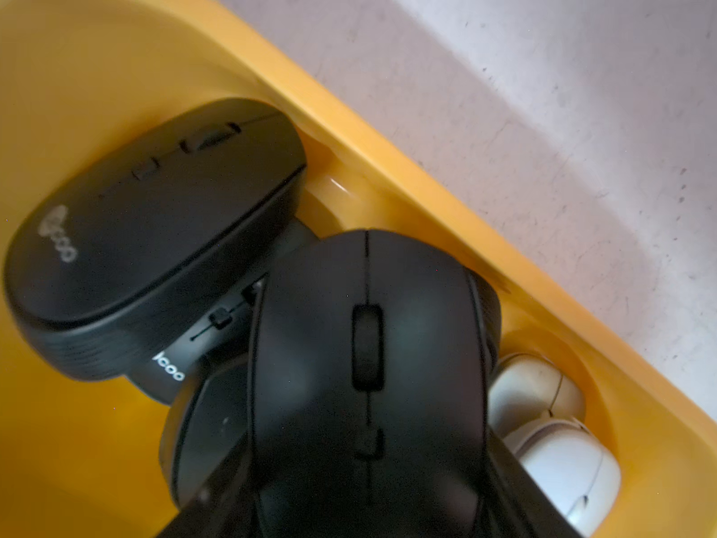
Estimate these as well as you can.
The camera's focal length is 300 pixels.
Is the white mouse at (560, 460) to the gripper's left or to its right? Pretty sure it's right.
According to the camera on the gripper, do we move up or down to point at the white mouse at (560, 460)? Down from the camera's view.
how far from the black mouse at (363, 373) are the gripper tips right now About 35 mm.
How much further along its pointing direction must the tool tip go to reach the level of the white mouse at (560, 460)? 10 mm in the pointing direction.
